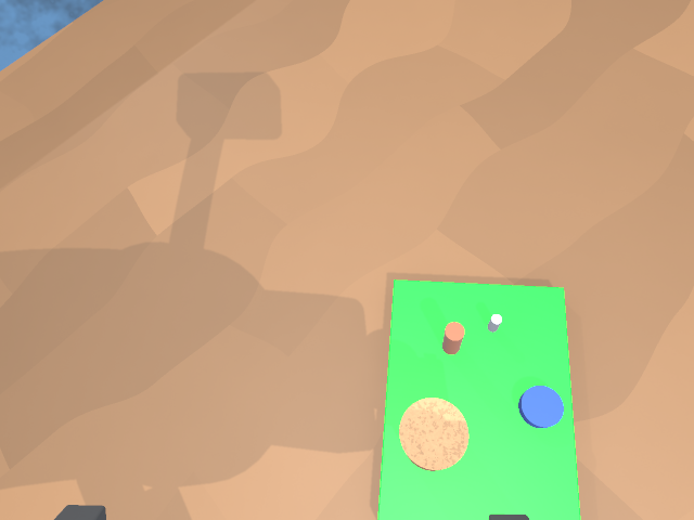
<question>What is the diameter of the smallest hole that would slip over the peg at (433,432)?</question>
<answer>22 millimeters</answer>
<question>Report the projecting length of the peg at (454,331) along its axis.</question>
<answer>24 millimeters</answer>
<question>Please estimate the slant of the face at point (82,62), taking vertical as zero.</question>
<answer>90°</answer>
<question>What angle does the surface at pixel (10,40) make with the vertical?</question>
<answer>0°</answer>
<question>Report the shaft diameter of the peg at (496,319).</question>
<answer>4 millimeters</answer>
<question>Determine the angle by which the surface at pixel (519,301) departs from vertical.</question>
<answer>90°</answer>
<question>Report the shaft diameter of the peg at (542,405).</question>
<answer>16 millimeters</answer>
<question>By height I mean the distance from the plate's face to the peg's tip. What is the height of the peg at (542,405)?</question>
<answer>6 millimeters</answer>
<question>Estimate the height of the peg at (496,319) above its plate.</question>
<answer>12 millimeters</answer>
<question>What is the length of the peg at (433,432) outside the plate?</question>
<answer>41 millimeters</answer>
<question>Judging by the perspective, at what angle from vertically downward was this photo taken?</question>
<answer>25°</answer>
